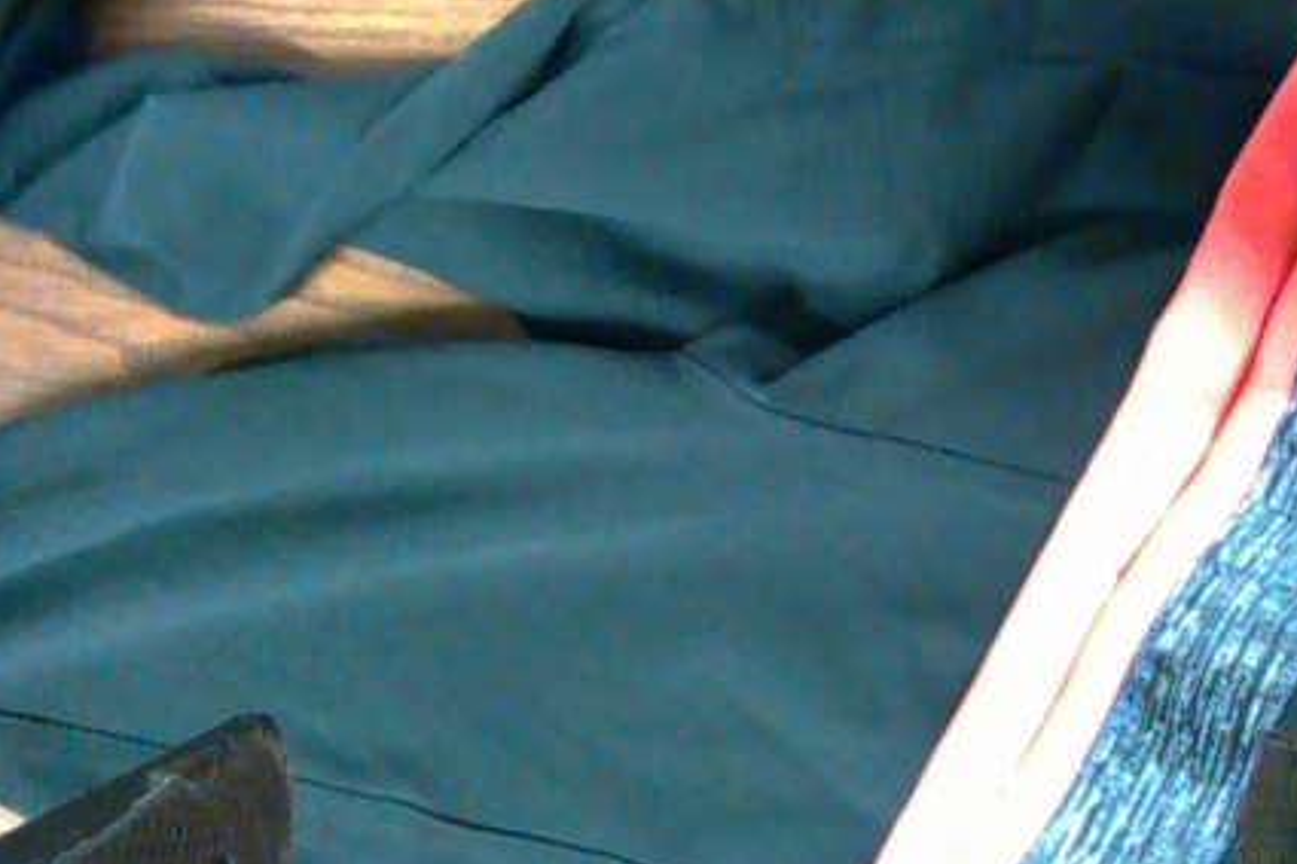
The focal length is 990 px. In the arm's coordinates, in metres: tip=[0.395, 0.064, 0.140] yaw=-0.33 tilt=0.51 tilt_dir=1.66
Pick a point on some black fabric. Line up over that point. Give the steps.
Black fabric: pixel (596, 569)
Where the gripper would land: (906, 610)
Offset right in the picture: about -0.080 m
Offset up in the picture: about 0.009 m
Picture right, in the arm's axes = (cos(yaw), sin(yaw)) = (cos(-0.33), sin(-0.33)) = (0.946, -0.324)
Picture up, in the arm's axes = (-sin(yaw), cos(yaw)) = (0.324, 0.946)
Move = offset right * picture right + offset up * picture up = -0.080 * (0.946, -0.324) + 0.009 * (0.324, 0.946) = (-0.073, 0.034) m
Target = tip + move = (0.395, 0.064) + (-0.073, 0.034) = (0.322, 0.098) m
Length of the move = sqrt((-0.073)^2 + 0.034^2) = 0.081 m
Already lined up (within 0.02 m)? 0.081 >= 0.02, so no
